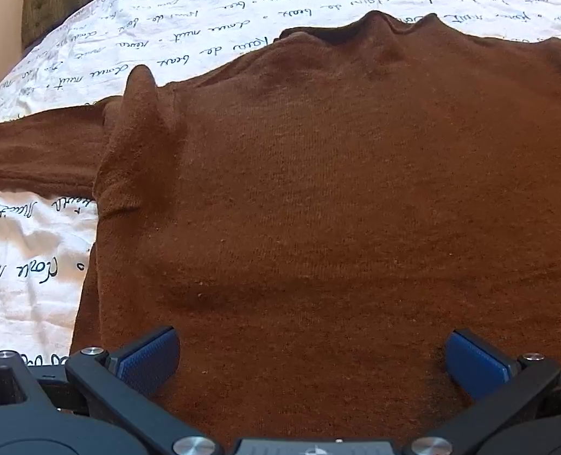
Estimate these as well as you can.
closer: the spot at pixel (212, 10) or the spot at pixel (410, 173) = spot at pixel (410, 173)
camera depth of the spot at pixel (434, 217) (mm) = 184
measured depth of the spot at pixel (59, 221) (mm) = 246
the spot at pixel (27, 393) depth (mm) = 71
